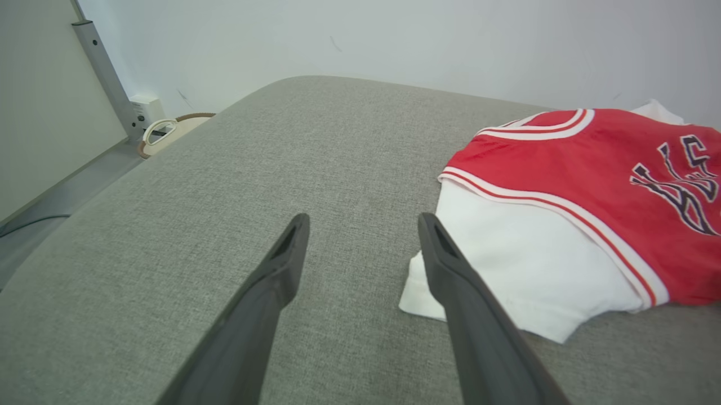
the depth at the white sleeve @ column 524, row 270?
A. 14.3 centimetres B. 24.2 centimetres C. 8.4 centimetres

A.

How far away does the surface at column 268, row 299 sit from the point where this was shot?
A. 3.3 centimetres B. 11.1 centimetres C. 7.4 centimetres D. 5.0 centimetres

C.

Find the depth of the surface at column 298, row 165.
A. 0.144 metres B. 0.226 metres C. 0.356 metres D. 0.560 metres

B.

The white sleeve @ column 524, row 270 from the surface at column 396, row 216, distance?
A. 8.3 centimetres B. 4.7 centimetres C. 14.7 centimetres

A.

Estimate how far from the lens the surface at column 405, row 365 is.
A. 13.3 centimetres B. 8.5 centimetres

A.

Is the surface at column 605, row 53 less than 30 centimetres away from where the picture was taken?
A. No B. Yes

A.

